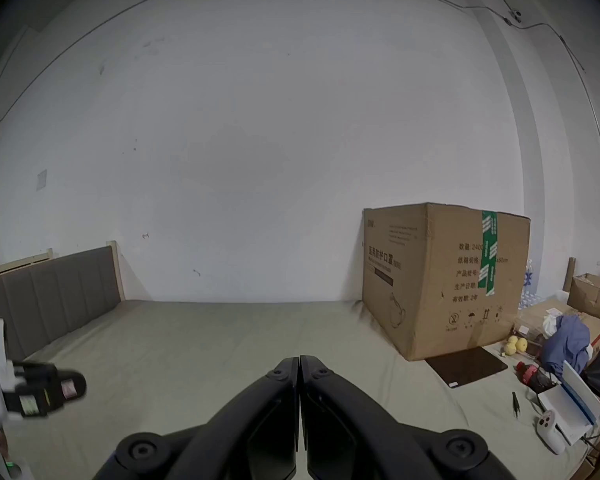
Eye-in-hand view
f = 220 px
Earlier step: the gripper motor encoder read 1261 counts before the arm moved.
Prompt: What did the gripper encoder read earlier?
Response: 1261 counts

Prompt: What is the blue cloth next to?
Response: An open white laptop-like object

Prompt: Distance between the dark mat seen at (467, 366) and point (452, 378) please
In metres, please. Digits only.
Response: 0.10

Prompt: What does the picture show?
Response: A black gripper faces a cloth-covered surface against a white wall, with a large cardboard box and assorted small items on the right and a grey padded panel on the left.

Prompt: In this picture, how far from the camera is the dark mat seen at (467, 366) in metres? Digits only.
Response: 0.50

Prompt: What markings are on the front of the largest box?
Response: It has dark printed Chinese text and small handling symbols.

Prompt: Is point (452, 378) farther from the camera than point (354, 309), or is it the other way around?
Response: point (354, 309)

